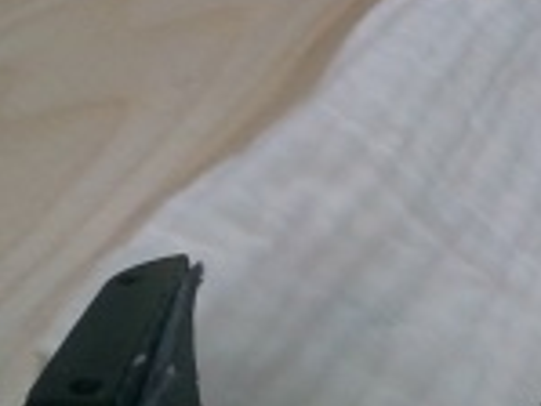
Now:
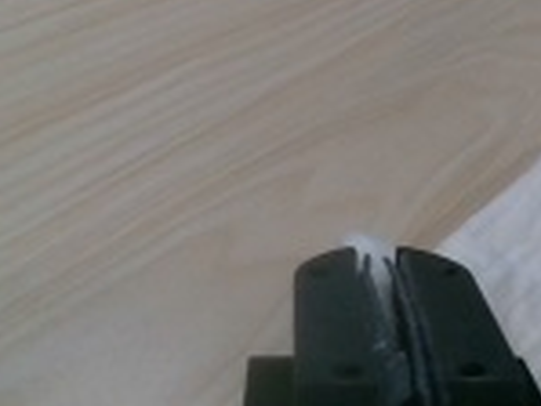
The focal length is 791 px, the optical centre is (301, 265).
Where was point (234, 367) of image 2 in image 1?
[0, 269]
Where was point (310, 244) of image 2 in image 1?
[136, 84]
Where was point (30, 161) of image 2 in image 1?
out of view
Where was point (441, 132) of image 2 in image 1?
out of view
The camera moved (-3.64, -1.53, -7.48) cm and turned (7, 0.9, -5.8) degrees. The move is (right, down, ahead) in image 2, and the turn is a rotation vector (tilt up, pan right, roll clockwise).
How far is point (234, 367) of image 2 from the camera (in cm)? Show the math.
In image 1: (0, 269)
Lens distortion: small
With the camera's turn undone = (0, 269) rotated by (-7, -0.9, 5.8) degrees = (-20, 335)
Disparity in x = -20 - 234 = -254 px
Pixels from centre = -20 - 301 = -321 px
Depth = (focal length · move right - pixels from centre · move ahead) / disparity = (791 · (-3.64) - (-321) · (-7.48)) / (-254) = (-2879.24 - 2401.08) / (-254) = -5280.32 / (-254) = 20.8 cm
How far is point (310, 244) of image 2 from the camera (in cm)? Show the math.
In image 1: (136, 84)
Lens distortion: small
With the camera's turn undone = (136, 84) rotated by (-7, -0.9, 5.8) degrees = (141, 167)
Disparity in x = 141 - 310 = -169 px
Pixels from centre = 141 - 301 = -160 px
Depth = (focal length · move right - pixels from centre · move ahead) / disparity = (791 · (-3.64) - (-160) · (-7.48)) / (-169) = (-2879.24 - 1196.8) / (-169) = -4076.04 / (-169) = 24.1 cm
